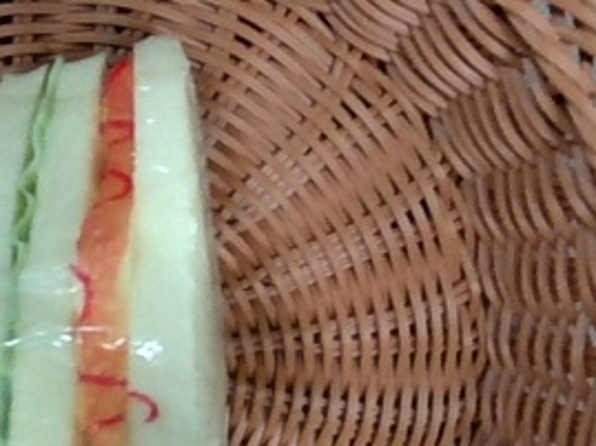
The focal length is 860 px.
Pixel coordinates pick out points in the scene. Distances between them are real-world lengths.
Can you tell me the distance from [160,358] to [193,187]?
0.126ft

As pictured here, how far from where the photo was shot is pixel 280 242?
22.2 cm

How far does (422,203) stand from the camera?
0.227 m

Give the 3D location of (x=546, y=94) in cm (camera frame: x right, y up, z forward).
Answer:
(5.0, 2.6, 18.3)

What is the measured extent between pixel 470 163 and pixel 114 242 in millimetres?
97

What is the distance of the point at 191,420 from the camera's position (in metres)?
0.150

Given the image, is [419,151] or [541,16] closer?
[541,16]

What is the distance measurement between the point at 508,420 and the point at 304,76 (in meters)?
0.104

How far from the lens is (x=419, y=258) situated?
227mm

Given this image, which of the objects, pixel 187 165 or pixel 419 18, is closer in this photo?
pixel 187 165

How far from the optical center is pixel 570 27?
17.6cm

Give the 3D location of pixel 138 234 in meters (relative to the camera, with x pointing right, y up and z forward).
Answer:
(-0.031, -0.002, 0.162)

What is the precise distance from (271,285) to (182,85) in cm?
6.4

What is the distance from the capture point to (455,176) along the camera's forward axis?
22.8 centimetres

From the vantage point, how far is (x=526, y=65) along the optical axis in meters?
0.182

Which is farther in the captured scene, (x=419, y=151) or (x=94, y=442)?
(x=419, y=151)

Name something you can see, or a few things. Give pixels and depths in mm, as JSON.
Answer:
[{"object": "sandwich", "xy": [83, 444], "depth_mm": 142}]

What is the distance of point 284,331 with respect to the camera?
0.741ft
